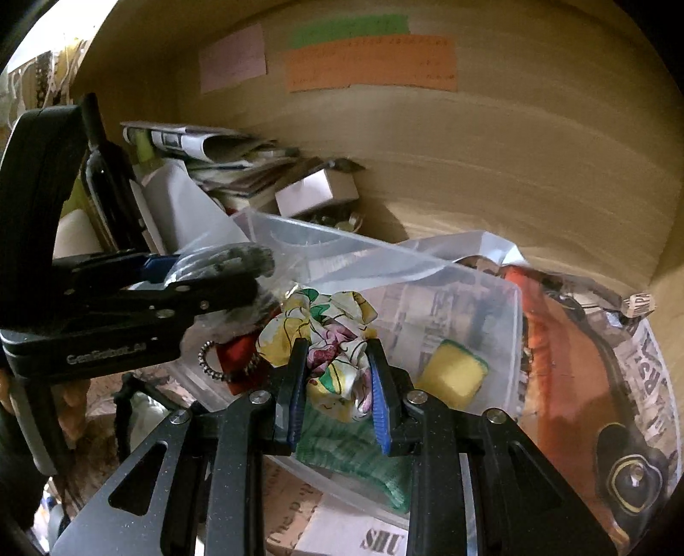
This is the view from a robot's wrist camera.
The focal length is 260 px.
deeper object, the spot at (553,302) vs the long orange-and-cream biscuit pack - Long orange-and-cream biscuit pack not visible.
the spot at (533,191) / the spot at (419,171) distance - 13.2 cm.
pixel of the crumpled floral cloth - (329,338)
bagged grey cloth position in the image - (240,261)
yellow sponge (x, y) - (453,377)
